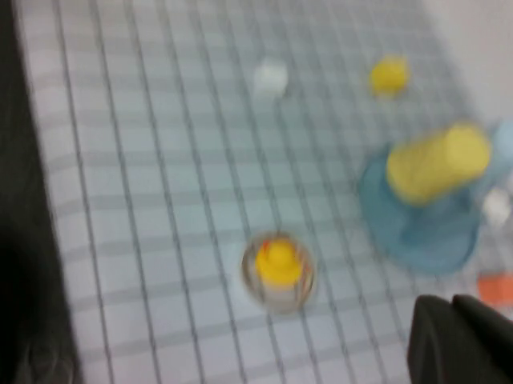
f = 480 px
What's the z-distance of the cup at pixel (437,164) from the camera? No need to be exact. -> about 19in
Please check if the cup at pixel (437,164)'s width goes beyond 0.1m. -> no
